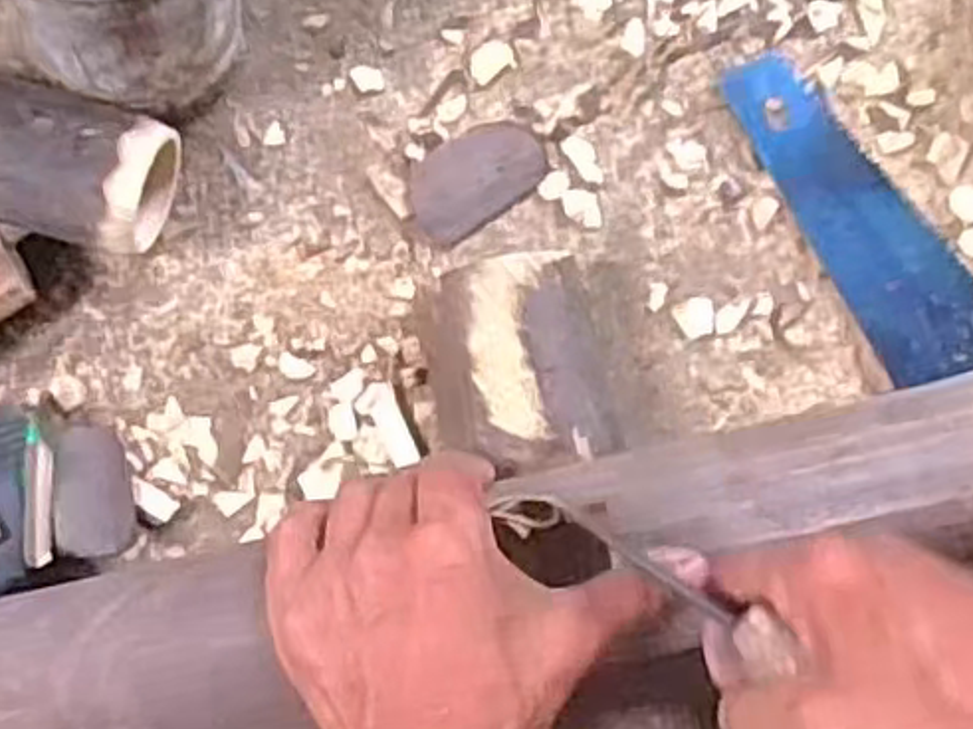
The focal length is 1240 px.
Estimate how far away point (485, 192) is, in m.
0.600
